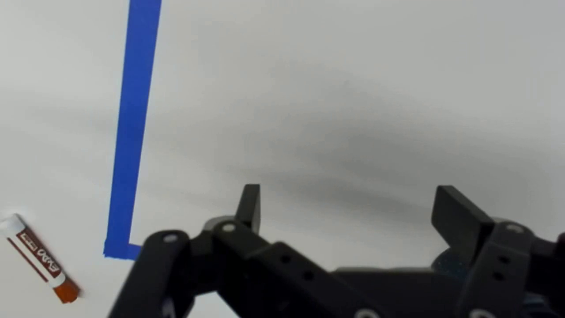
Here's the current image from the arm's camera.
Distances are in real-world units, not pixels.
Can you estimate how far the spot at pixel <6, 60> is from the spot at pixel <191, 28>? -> approx 15.6 centimetres
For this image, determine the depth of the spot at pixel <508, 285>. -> Estimated at 8.1 centimetres.
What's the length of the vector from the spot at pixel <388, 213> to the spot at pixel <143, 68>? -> Looks like 26.7 centimetres.
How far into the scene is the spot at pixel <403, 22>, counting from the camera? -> Looks like 25.3 centimetres.
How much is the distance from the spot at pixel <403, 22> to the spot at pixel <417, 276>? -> My estimate is 22.0 centimetres.
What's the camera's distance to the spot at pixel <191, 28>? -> That's 25.5 centimetres.
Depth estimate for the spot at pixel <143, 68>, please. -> It's 26.9 centimetres away.
